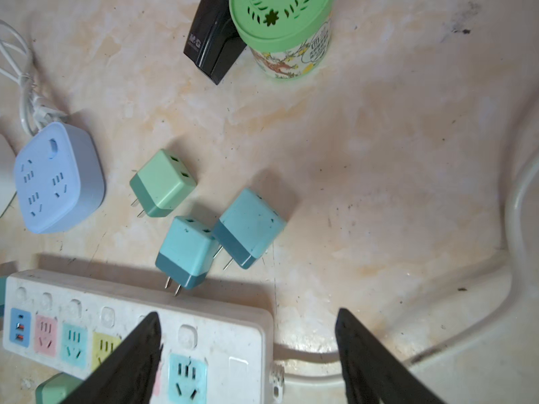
To centre the long white plastic power strip, which direction would be counterproductive to pan, right or left?

right

If the image were rotated 180 degrees, which side of the long white plastic power strip would the turquoise charger block at (249,225) be on, left or right?

left

Cropping in from just one edge, from which edge, bottom or top, would the turquoise charger block at (249,225) survive longer than the green-lidded jar?

top

After exchanging the positions of the green-lidded jar and the long white plastic power strip, would the camera see the long white plastic power strip as the nearer of the two?

yes

With one ping from a sonar on the camera, would it pick up the echo off the green-lidded jar before the one off the long white plastic power strip?

yes

